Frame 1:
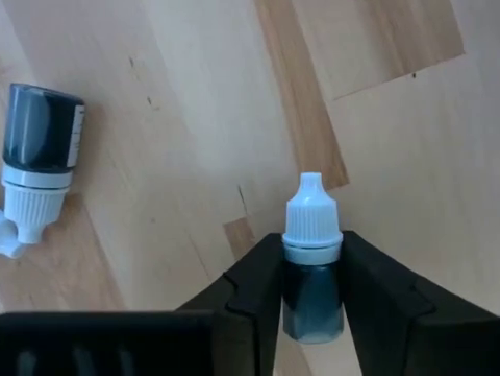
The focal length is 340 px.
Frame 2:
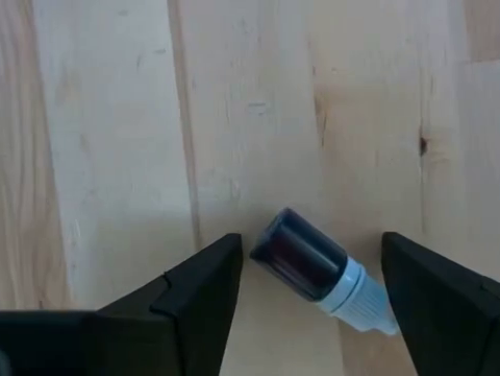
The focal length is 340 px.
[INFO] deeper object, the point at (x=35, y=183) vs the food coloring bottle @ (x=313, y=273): the point at (x=35, y=183)
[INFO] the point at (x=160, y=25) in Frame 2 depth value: 104 millimetres
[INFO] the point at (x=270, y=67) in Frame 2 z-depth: 101 millimetres
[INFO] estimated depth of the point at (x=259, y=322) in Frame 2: 104 millimetres
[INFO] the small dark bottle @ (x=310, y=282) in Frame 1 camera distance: 87 millimetres
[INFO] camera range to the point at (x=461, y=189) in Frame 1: 90 millimetres
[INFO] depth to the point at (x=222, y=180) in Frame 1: 104 millimetres
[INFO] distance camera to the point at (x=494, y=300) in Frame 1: 93 millimetres
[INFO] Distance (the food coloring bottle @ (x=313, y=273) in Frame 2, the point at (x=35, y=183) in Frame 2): 88 millimetres
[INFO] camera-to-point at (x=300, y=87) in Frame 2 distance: 100 millimetres
